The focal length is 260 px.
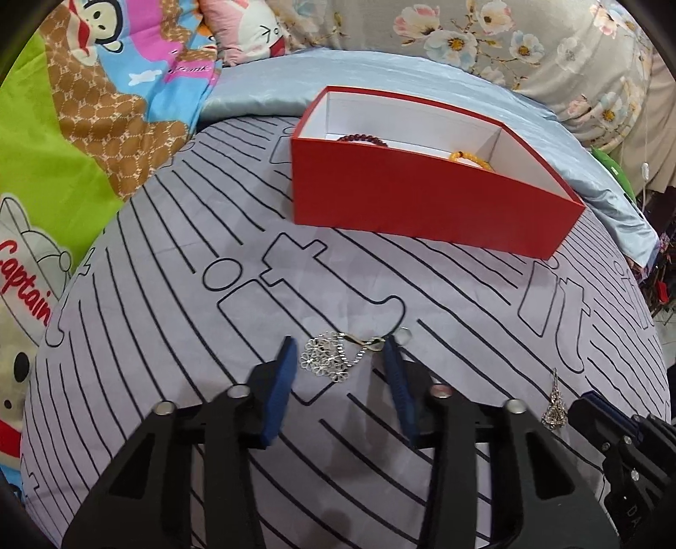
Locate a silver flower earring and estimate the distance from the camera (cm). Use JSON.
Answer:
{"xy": [330, 357], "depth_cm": 12.6}

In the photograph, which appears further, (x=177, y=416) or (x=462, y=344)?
(x=462, y=344)

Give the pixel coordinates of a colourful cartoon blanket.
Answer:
(64, 139)

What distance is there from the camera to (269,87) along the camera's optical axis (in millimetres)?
331

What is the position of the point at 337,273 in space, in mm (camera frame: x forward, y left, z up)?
(158, 0, 1)

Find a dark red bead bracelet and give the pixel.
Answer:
[364, 139]

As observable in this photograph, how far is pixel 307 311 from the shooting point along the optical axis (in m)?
0.141

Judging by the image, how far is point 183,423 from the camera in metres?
0.061

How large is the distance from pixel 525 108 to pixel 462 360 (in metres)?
1.142

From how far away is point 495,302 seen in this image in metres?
0.150

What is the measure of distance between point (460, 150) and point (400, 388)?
31.8 centimetres

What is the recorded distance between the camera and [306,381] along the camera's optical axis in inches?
4.60

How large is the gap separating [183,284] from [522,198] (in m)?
0.229

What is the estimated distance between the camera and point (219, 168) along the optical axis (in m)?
0.227

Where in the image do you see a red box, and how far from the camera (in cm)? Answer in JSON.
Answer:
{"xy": [427, 199], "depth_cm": 15.3}

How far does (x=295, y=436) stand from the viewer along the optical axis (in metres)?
0.100

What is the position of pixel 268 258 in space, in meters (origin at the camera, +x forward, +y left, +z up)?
(0.161, 0.045, 0.010)

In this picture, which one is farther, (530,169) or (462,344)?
(530,169)

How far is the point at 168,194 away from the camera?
0.650 feet

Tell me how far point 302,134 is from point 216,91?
0.344 metres

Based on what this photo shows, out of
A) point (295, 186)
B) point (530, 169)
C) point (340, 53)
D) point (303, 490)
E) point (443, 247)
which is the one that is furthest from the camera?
point (340, 53)
